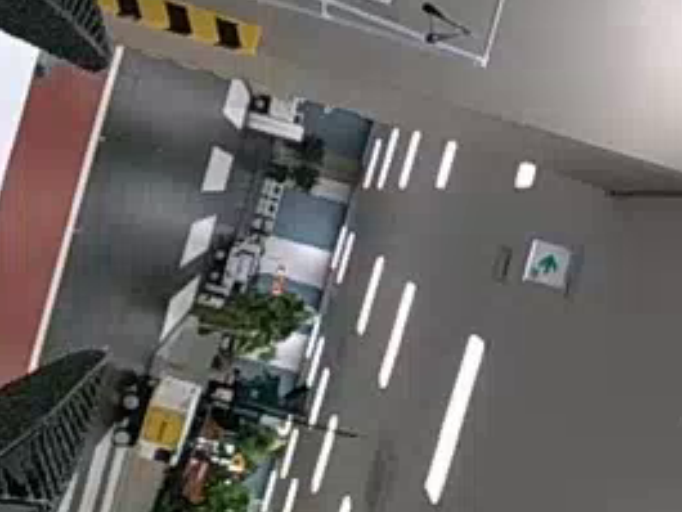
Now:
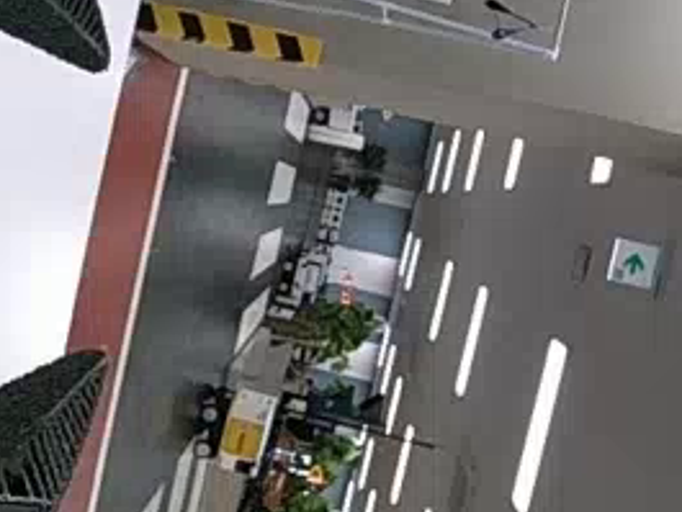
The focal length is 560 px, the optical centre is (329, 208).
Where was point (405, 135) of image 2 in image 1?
[344, 128]
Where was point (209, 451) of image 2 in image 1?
[128, 439]
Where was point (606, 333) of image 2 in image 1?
[520, 329]
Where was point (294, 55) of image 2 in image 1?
[233, 41]
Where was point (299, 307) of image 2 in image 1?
[229, 296]
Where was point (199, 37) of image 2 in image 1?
[135, 15]
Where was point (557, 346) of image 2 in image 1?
[475, 341]
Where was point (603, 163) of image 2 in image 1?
[527, 169]
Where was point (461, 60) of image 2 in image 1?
[397, 60]
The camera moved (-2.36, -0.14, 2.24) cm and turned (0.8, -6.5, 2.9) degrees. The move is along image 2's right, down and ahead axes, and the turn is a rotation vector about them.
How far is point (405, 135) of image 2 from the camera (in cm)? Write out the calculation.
Same point in image 1: (344, 128)
Lens distortion: small
Without the rotation = (344, 128) rotated by (-0.8, 6.5, -2.9) degrees = (404, 133)
Shift in y = 133 − 135 = -2 px, too small to triangulate
Depth ≈ 1182.8 cm
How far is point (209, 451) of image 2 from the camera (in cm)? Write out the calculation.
Same point in image 1: (128, 439)
Lens distortion: small
Without the rotation = (128, 439) rotated by (-0.8, 6.5, -2.9) degrees = (208, 449)
Shift in y = 449 − 451 = -2 px, too small to triangulate
Depth ≈ 553.7 cm
